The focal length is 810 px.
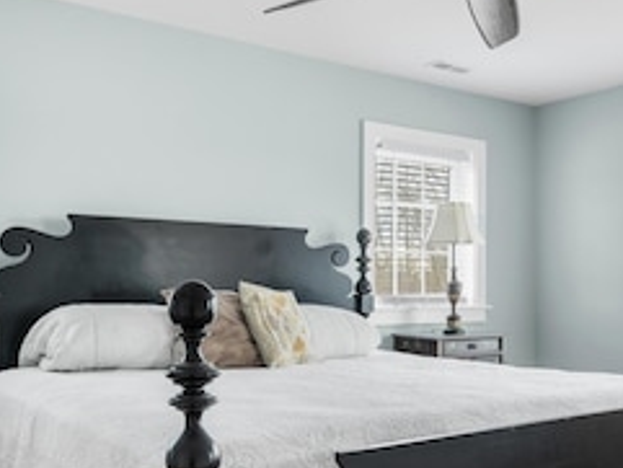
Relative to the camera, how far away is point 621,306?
494cm

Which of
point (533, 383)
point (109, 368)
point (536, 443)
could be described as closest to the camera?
point (536, 443)

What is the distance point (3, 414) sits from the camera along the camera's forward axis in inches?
116

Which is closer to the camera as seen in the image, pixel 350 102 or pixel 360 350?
pixel 360 350

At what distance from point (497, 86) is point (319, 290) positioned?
184 centimetres

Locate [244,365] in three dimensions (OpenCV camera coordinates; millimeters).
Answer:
(-272, 557, 3368)

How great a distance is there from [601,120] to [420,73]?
1278 mm

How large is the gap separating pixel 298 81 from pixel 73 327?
6.45ft

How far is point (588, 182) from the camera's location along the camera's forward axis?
522cm

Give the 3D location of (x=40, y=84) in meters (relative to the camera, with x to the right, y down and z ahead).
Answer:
(-1.18, -0.64, 3.78)

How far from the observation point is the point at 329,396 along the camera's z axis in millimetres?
2376

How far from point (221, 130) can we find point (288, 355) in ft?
4.53

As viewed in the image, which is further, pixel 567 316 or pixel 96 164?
pixel 567 316

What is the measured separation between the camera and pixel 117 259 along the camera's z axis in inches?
150

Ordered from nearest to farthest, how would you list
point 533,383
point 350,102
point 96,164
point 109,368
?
point 533,383, point 109,368, point 96,164, point 350,102

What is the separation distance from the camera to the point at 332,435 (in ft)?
5.92

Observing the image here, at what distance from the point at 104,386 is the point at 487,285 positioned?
3.15 meters

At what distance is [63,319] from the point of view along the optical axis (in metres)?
3.34

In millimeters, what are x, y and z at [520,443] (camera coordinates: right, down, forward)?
(544, 544, 2010)

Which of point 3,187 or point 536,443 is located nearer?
point 536,443

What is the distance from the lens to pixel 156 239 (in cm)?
392

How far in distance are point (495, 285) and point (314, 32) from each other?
7.06ft

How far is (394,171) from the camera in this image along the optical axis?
4.97 meters
